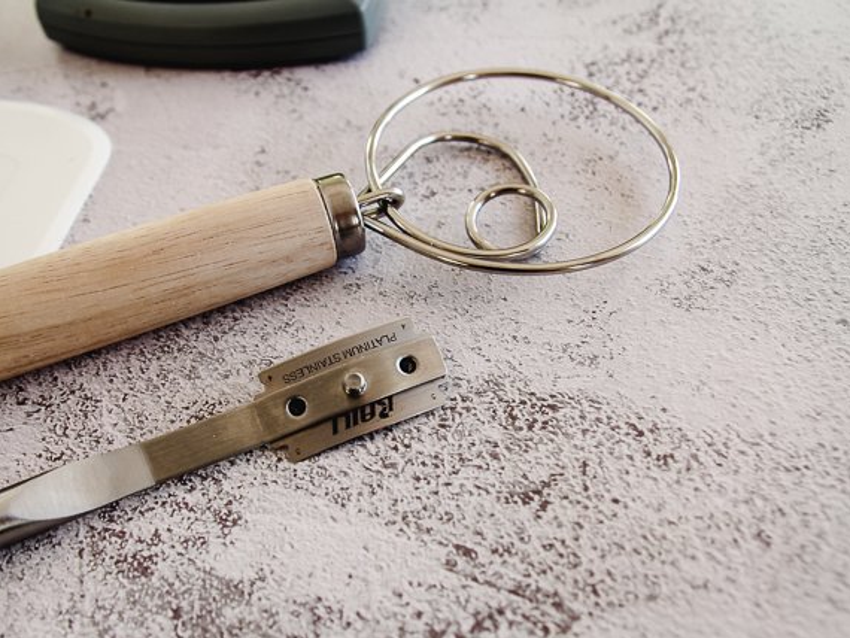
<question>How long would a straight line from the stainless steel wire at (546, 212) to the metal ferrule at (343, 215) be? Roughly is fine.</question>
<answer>About 5 cm</answer>
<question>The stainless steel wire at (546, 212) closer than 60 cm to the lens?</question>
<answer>Yes</answer>
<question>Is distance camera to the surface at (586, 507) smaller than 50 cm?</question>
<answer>Yes</answer>
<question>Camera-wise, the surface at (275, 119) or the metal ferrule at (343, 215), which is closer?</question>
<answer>The metal ferrule at (343, 215)</answer>
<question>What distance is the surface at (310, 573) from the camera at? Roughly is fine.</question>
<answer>About 22 cm</answer>
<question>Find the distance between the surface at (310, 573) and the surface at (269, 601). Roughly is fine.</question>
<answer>About 1 cm</answer>
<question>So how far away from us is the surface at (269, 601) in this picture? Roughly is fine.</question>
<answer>About 21 cm</answer>
